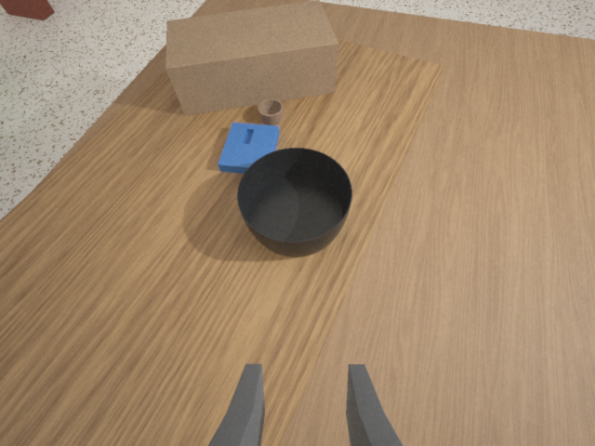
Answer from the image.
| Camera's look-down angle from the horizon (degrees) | 60 |
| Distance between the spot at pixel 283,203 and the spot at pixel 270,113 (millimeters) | 162 |
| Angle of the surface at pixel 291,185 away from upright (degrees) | 90 |
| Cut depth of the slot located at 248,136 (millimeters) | 6 |
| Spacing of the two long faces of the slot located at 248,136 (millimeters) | 10 |
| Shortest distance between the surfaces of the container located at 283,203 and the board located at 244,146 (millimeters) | 14 |
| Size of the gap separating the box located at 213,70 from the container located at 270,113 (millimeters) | 15 |
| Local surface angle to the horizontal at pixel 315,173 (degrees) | 79 |
